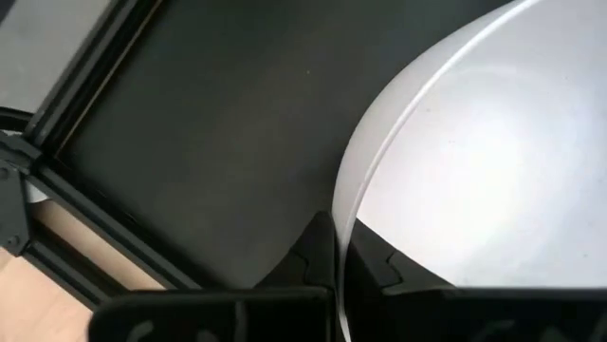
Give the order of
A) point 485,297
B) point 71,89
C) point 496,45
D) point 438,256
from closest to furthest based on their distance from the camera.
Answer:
point 485,297
point 496,45
point 438,256
point 71,89

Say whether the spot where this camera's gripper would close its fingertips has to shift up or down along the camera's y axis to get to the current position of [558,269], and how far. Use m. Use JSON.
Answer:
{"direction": "down", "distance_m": 0.025}

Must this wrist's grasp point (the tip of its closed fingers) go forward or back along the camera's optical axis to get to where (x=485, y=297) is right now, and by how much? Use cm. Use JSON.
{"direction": "back", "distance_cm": 7.5}

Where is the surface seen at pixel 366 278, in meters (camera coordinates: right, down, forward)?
(0.013, 0.023, 0.066)

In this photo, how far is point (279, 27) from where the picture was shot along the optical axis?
0.262m

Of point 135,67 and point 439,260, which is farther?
point 135,67

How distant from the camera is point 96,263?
0.891ft

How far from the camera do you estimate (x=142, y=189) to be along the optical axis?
0.274m

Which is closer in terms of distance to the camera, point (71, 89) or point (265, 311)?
point (265, 311)

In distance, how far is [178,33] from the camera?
26.9cm

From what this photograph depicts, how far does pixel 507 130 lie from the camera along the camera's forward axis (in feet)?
0.465

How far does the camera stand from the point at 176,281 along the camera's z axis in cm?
26.3

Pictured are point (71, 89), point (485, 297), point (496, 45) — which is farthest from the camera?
point (71, 89)

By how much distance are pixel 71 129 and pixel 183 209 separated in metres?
0.127

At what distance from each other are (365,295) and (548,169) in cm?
13.1

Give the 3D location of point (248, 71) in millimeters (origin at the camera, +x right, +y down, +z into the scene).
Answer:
(-50, -88, 265)

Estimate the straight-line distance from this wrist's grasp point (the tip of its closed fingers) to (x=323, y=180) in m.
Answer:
0.153

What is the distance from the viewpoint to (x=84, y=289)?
0.268 meters

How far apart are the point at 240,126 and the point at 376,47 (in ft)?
0.437

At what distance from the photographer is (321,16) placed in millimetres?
259

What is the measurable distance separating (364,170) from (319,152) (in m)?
0.179

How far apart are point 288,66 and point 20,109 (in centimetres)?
26.0

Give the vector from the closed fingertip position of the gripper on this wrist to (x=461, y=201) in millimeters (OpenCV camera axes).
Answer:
(64, -6, 36)

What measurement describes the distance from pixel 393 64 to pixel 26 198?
338 millimetres

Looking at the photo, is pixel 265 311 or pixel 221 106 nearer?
pixel 265 311

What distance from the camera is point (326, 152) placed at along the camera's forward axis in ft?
0.856

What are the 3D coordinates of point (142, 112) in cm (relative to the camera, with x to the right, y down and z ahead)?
(-14.6, -5.5, 27.2)
